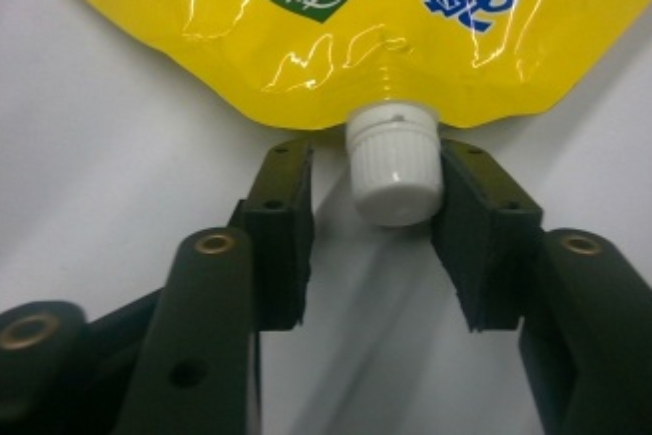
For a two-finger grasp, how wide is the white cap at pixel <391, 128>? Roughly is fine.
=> The estimated width of the white cap at pixel <391, 128> is 18 millimetres.
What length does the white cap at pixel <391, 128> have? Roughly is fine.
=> The object referred to as the white cap at pixel <391, 128> is roughly 26 millimetres long.
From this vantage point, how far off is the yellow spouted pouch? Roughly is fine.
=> From the viewpoint of this photo, the yellow spouted pouch is 102 millimetres away.
